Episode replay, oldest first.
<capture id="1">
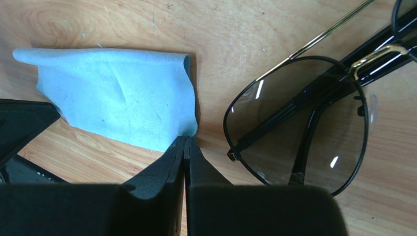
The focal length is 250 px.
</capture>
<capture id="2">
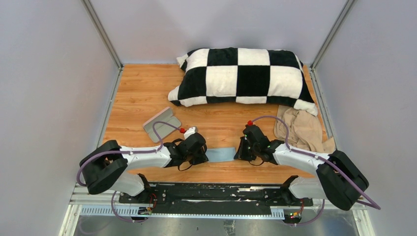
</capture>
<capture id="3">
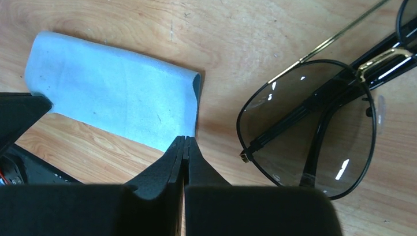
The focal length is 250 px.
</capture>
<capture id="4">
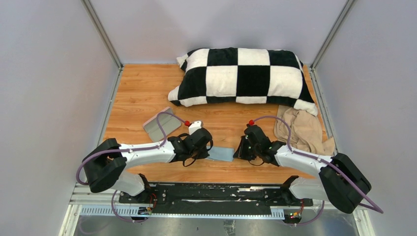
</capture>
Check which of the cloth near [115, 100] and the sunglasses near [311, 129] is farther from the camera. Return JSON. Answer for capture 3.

{"result": "cloth"}

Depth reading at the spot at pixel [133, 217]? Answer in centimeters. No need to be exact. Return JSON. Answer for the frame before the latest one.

{"result_cm": 4}

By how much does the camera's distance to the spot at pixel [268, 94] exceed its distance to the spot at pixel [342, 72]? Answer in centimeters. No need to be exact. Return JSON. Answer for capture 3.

{"result_cm": 2}

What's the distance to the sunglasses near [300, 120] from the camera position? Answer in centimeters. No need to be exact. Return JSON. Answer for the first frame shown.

{"result_cm": 11}

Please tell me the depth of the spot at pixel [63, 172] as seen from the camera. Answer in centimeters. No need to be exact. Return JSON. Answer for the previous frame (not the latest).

{"result_cm": 30}

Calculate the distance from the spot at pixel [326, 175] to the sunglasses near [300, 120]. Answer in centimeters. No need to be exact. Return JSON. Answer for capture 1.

{"result_cm": 3}

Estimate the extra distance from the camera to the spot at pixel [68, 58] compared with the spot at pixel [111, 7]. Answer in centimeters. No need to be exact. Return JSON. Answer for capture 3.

{"result_cm": 2}

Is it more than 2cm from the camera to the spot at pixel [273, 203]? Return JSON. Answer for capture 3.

{"result": true}

